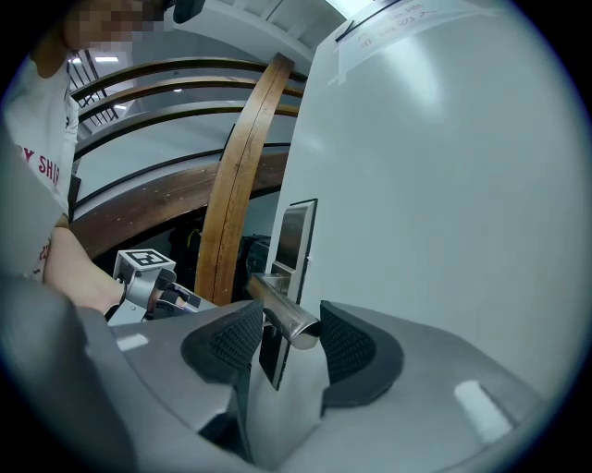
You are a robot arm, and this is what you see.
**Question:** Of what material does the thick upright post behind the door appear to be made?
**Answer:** It appears to be wood.

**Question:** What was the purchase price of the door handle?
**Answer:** The photo cannot show that.

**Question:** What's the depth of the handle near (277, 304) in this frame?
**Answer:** ~0.110 metres

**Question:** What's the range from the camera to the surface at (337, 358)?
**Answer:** ~0.069 metres

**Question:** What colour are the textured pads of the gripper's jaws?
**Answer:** They are black.

